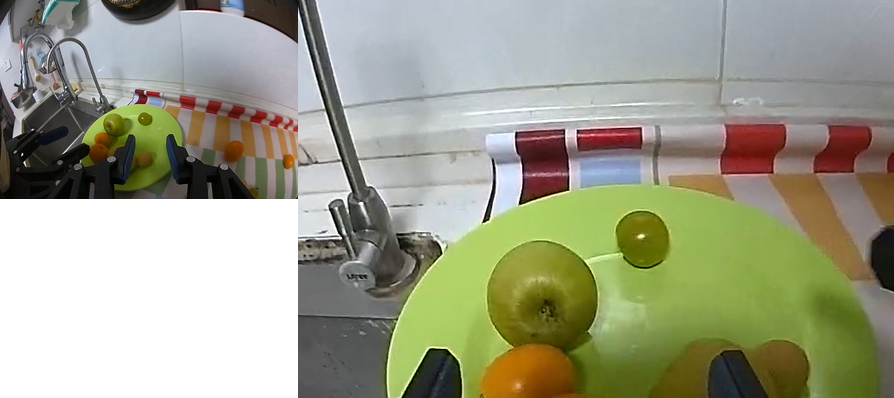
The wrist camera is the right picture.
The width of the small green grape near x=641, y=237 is 0.028 meters.
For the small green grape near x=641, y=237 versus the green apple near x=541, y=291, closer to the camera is the green apple.
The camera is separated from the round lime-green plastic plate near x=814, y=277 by 0.251 meters.
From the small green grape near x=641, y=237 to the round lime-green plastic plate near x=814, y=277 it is 0.092 meters.
